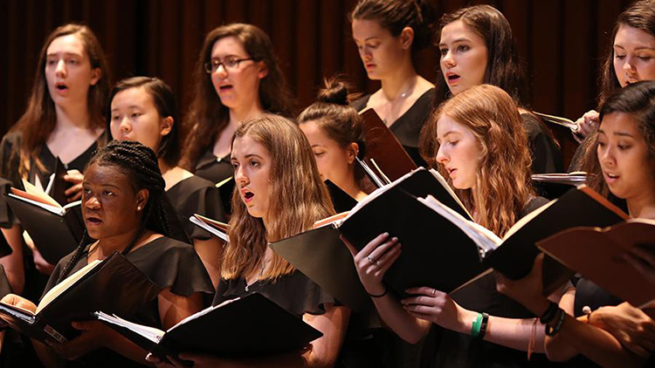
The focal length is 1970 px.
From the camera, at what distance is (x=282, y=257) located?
5.18 meters

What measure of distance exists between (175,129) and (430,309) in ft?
10.7

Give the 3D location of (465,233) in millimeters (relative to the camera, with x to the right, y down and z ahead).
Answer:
(281, 100, 4004)

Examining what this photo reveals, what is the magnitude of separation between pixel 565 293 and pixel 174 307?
137 cm

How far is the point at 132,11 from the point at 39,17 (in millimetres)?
563

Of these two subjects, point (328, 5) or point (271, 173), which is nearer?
point (271, 173)

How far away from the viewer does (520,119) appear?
206 inches

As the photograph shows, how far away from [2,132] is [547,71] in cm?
344

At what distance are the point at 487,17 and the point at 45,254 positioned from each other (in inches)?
66.1

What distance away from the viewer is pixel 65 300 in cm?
497

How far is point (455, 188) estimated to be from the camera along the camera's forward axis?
17.7 feet

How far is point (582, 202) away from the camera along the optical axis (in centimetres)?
378

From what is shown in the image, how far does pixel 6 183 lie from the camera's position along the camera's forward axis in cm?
702

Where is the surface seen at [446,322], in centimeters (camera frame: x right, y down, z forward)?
(27, 31, 446)

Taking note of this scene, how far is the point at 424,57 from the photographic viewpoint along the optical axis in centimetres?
927

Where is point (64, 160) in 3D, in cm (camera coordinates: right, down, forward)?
(-105, -9, 790)

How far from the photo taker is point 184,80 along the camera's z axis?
1032 cm

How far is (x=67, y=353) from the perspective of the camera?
5285 mm

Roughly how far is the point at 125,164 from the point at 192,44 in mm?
4496

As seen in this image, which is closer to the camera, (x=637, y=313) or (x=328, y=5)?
(x=637, y=313)

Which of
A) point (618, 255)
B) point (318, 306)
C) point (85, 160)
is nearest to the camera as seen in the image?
point (618, 255)

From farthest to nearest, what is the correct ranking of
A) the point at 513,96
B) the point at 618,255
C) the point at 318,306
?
the point at 513,96 → the point at 318,306 → the point at 618,255

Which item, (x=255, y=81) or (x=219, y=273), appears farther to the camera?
(x=255, y=81)
